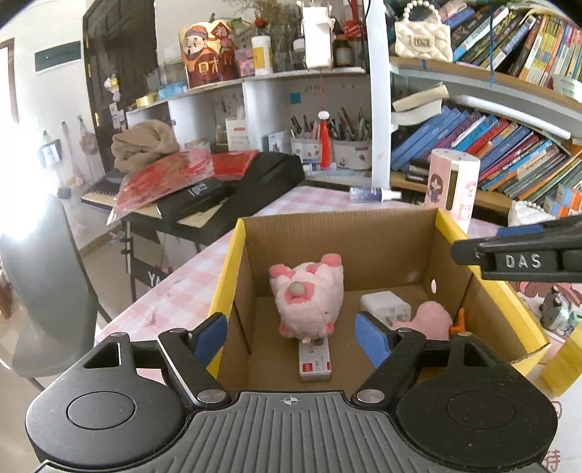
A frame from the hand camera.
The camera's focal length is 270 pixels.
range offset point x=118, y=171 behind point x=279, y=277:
0.694 m.
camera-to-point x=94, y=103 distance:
1.564 m.
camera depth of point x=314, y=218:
0.296 m.
